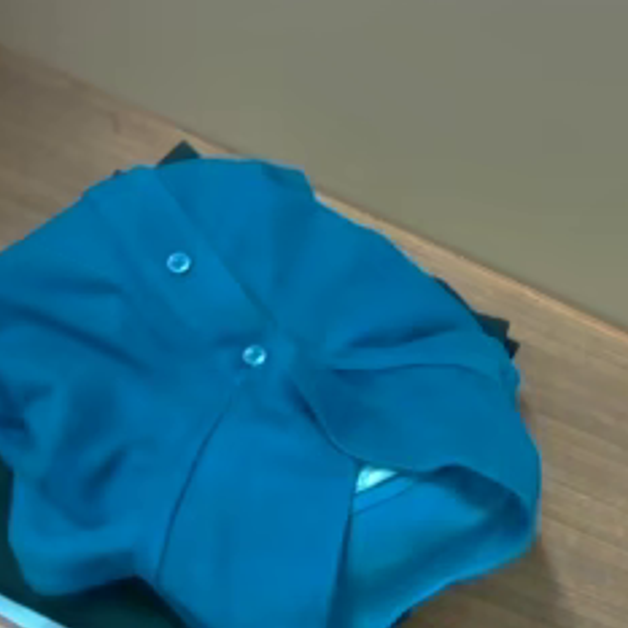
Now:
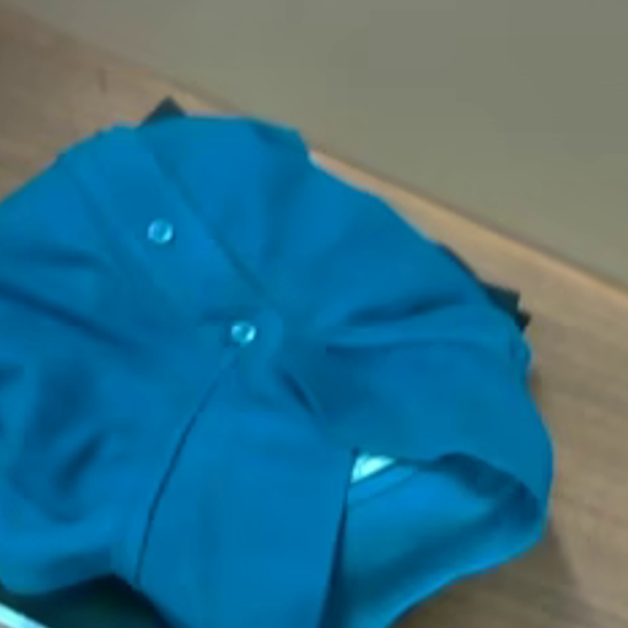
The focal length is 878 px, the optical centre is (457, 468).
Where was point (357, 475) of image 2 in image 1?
[361, 486]
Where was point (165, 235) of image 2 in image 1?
[183, 267]
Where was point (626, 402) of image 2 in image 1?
[609, 426]
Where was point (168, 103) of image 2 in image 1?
[183, 146]
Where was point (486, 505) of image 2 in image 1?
[479, 514]
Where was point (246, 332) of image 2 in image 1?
[257, 355]
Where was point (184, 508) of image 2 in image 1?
[201, 514]
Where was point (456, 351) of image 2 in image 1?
[451, 374]
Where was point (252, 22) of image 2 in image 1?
[258, 72]
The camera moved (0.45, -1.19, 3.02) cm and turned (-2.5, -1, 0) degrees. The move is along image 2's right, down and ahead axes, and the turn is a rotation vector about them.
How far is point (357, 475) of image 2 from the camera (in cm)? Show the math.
In image 1: (361, 486)
Lens distortion: small
Corrected for the turn = (361, 486) rotated by (2.5, 1, 0) degrees = (376, 448)
Parallax in y = 448 − 475 = -27 px
Pixels from centre = 448 − 468 = -20 px
Depth = (focal length × move down − pixels from centre × move ahead) / parallax = (878 × (-1.19) − (-20) × 3.02) / (-27) = (-1044.82 − (-60.4)) / (-27) = -984.42 / (-27) = 36.5 cm
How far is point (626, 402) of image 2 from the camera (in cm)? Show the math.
In image 1: (609, 426)
Lens distortion: small
Corrected for the turn = (609, 426) rotated by (2.5, 1, 0) degrees = (625, 387)
Parallax in y = 387 − 402 = -15 px
Pixels from centre = 387 − 468 = -81 px
Depth = (focal length × move down − pixels from centre × move ahead) / parallax = (878 × (-1.19) − (-81) × 3.02) / (-15) = (-1044.82 − (-244.62)) / (-15) = -800.2 / (-15) = 53.3 cm
